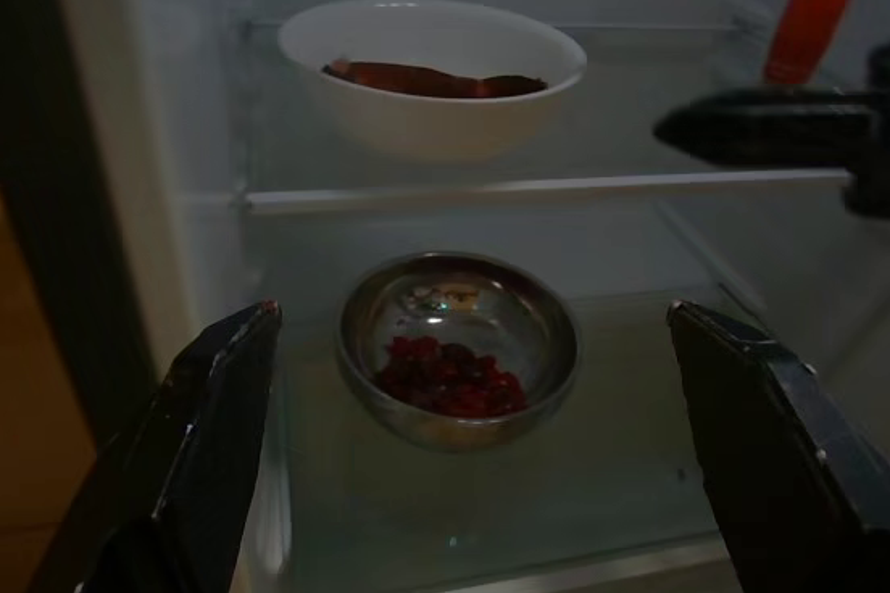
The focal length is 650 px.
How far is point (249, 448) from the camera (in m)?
0.090
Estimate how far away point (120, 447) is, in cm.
7.1
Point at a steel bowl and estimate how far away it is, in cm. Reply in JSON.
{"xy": [469, 300], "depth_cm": 50.1}
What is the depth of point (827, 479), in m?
0.067
